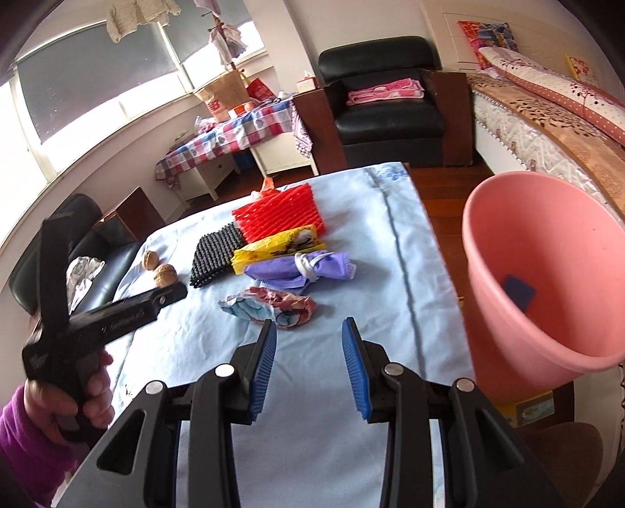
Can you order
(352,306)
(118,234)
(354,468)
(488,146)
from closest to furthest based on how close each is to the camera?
(354,468) → (352,306) → (488,146) → (118,234)

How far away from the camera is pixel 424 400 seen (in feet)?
0.20

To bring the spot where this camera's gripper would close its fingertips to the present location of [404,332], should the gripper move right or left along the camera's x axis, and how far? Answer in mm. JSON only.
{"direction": "right", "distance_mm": 65}

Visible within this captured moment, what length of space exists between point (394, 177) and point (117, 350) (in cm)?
45.6

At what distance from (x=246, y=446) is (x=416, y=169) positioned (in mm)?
1374

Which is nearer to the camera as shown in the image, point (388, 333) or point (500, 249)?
point (388, 333)

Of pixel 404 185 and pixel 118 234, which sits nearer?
pixel 404 185

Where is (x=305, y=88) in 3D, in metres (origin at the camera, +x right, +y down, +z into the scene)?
(-0.028, -0.904, 0.986)

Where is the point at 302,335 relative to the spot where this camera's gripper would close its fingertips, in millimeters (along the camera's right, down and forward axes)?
(-8, 20, 61)

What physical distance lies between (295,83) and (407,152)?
1084 mm

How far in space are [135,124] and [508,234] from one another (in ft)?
7.30

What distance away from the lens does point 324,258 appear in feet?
0.67

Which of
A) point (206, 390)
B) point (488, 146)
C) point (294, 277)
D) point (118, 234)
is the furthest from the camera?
point (118, 234)

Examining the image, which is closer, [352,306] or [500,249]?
[352,306]

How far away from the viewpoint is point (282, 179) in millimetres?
1577

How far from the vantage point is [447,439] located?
5.5 cm

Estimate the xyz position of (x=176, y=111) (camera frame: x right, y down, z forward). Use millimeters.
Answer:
(-1224, -1404, 1613)

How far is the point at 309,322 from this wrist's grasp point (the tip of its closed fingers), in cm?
6.8

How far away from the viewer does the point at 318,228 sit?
25.8 cm

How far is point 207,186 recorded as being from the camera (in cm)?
169.8

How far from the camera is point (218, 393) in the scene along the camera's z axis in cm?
6.5

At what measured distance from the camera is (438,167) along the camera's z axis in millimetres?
1112

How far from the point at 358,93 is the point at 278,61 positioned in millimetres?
753

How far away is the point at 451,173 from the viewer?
1044 mm

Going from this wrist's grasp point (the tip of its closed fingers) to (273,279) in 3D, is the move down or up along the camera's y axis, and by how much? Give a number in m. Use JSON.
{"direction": "up", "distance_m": 0.023}

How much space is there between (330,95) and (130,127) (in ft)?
5.04

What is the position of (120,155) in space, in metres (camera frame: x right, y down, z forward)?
(-1.425, -0.826, 1.236)
